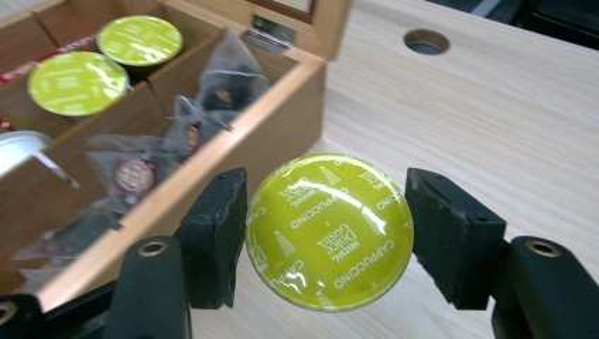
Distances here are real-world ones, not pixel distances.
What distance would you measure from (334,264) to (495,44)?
0.361m

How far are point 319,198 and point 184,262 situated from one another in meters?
0.038

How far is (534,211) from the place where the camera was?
21.6 cm

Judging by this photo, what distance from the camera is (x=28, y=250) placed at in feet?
0.558

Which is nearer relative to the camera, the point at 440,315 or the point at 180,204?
the point at 180,204

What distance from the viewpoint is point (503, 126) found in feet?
0.862

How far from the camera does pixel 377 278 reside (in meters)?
0.079

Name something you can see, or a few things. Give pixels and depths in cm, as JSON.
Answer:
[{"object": "green-lidded Dolce Gusto cappuccino capsule", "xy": [328, 232], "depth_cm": 8.3}]

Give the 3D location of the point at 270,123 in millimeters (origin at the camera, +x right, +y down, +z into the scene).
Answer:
(-16, -26, 178)

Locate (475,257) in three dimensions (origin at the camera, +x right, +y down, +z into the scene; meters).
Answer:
(0.039, 0.020, 0.068)

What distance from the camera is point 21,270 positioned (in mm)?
160

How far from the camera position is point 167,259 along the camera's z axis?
5.9 cm

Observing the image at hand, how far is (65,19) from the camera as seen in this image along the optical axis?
0.829 ft

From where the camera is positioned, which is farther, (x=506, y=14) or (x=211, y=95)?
(x=506, y=14)

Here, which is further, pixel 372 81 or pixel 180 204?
pixel 372 81

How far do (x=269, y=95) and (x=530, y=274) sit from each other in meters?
0.151

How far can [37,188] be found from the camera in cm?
16.3

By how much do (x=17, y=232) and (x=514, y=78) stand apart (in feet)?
1.333
